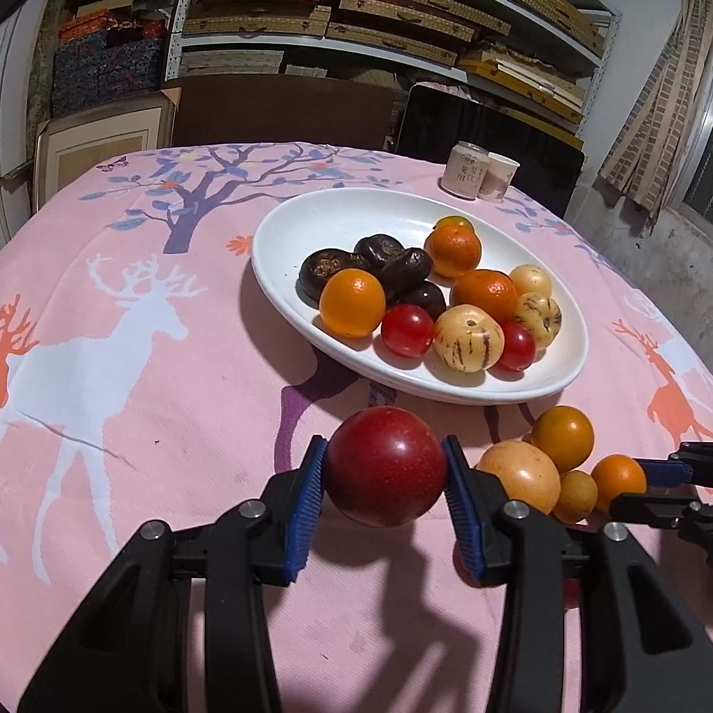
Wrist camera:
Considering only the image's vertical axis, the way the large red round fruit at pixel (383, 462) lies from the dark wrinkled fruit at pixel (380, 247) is down.
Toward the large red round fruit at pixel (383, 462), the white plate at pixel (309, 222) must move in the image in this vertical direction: down.
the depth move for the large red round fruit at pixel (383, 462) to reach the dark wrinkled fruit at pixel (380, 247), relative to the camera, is farther
